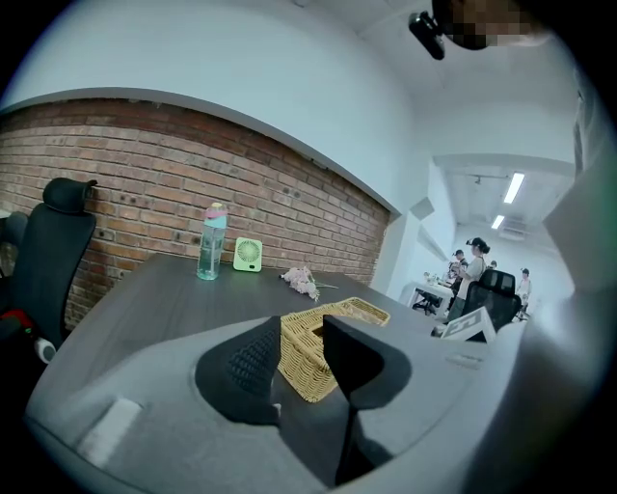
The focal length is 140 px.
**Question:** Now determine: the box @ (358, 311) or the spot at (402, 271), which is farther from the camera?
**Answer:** the spot at (402, 271)

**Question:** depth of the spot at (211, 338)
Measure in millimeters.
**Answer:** approximately 65 mm

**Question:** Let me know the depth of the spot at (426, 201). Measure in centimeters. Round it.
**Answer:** approximately 114 cm

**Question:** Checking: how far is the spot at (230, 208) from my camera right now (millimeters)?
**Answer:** approximately 652 mm

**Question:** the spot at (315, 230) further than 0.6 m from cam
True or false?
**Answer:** true

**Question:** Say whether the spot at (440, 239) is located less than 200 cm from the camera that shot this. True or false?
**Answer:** false

